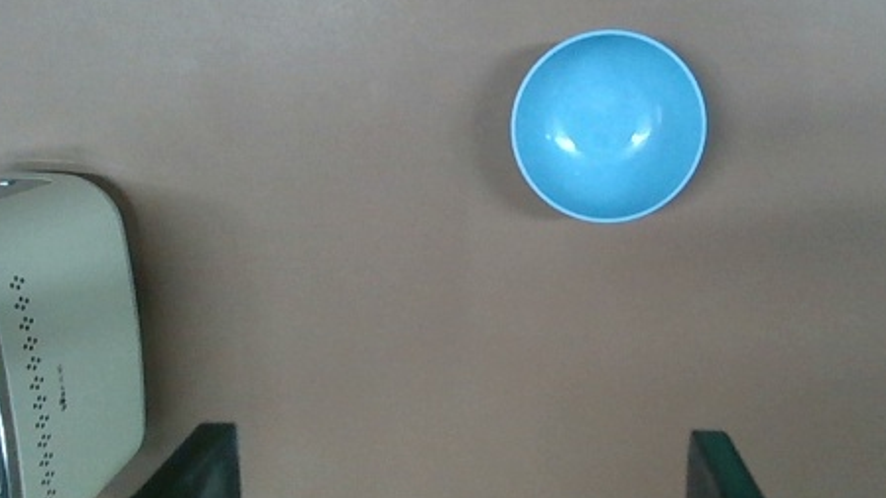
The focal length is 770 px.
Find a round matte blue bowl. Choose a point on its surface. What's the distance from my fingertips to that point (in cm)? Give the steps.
Where the fingertips would meet: pixel (464, 472), depth ≈ 16.4 cm
Round matte blue bowl: pixel (609, 121), depth ≈ 57.8 cm
Forward = object depth − fingertip depth = 57.8 − 16.4 = 41.4 cm
Right of the fingertips ≈ 8.4 cm
Down from the fingertips ≈ -11.0 cm
Straight-line distance = √(forward² + right² + down²) = √(41.4² + 8.4² + (-11.0)²) = 43.7 cm
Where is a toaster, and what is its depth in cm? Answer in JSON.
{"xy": [8, 361], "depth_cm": 45.6}
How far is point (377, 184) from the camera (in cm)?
59.9
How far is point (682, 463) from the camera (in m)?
0.635
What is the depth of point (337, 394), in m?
0.631
